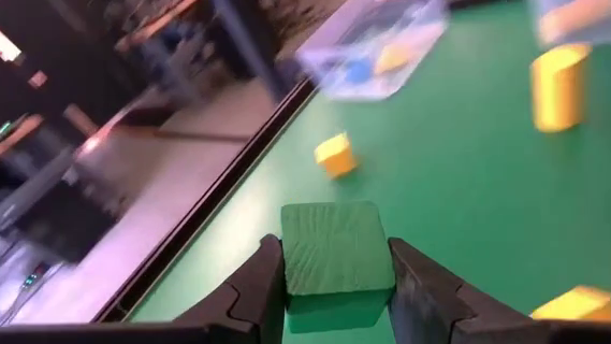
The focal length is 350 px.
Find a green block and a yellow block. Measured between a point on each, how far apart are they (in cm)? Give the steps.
Green block: pixel (337, 256), depth ≈ 9.4 cm
Yellow block: pixel (559, 65), depth ≈ 25.9 cm
Difference in the image plane ≈ 21.7 cm
Depth difference = 25.9 − 9.4 = 16.5 cm
Straight-line distance = √(difference in the image plane² + depth difference²) = √(21.7² + 16.5²) = 27.3 cm
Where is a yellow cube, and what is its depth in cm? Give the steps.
Position in the image: (335, 157)
Opposite edges: (327, 141), (343, 173)
Span in the image = √((343 − 327)² + (173 − 141)²) = 36 px
True span ≈ 4.0 cm
Distance = focal length × true span / span in the image = 350 × 4.0 / 36 = 38.9 cm
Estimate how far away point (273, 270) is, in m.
0.08
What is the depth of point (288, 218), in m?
0.10
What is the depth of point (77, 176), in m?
2.72
